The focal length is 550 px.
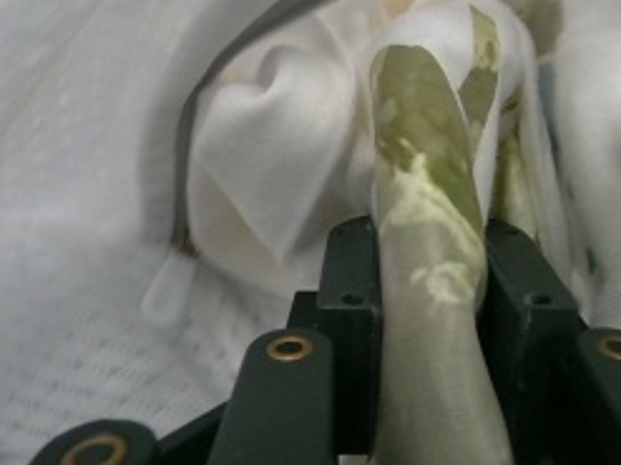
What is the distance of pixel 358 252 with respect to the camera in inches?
3.52

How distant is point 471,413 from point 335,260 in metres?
0.032

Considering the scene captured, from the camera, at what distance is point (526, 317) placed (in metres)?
0.070

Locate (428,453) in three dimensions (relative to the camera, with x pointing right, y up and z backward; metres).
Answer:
(0.016, -0.029, -0.070)

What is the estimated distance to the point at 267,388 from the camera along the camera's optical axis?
0.066m

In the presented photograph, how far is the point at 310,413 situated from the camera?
61 mm

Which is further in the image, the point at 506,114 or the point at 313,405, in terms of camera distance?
the point at 506,114

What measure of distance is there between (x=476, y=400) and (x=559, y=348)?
0.044 feet

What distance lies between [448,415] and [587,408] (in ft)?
0.057

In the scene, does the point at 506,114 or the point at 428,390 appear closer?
the point at 428,390

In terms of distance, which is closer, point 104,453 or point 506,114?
point 104,453

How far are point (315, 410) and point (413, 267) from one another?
1.07 inches

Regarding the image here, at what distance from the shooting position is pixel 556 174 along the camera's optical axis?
0.094 meters

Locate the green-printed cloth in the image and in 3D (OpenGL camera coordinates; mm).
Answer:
[426,157], at (18, 12, -85)

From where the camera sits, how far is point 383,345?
77 mm

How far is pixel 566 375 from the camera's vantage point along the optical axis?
6.8 centimetres

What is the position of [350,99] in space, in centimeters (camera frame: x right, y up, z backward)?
(0.8, 2.5, -10.1)

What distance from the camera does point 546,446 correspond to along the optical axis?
0.242 ft
